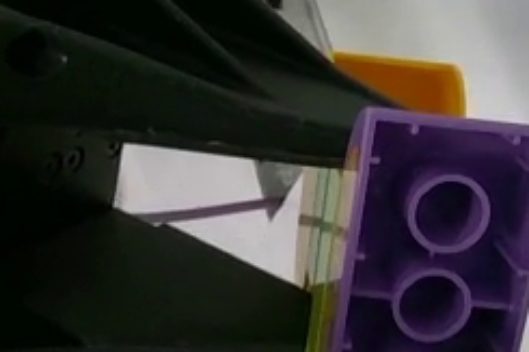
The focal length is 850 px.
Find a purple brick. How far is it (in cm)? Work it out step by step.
Position in the image: (450, 193)
Edge pixels: (339, 281), (526, 310)
Size in pixels = √((526 - 339)² + (310 - 281)²) = 189 px
Real size ≈ 3.2 cm
Distance = focal length · real size / size in pixels = 850 · 3.2 / 189 = 14.4 cm
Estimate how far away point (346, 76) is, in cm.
17.4
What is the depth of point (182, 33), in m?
0.165
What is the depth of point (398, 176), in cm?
13.7
